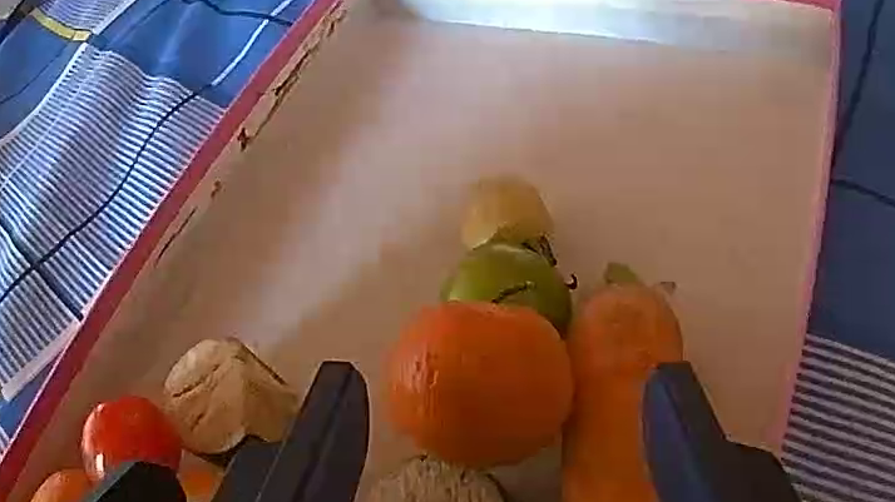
**Using pixel coordinates with the origin at the top-left corner, does the red tomato near 127,427 have a larger x value than the orange near 481,387?**
no

**A bar sliding in from the left side of the image would reach which one last, the orange near 481,387 or the red tomato near 127,427?**
the orange

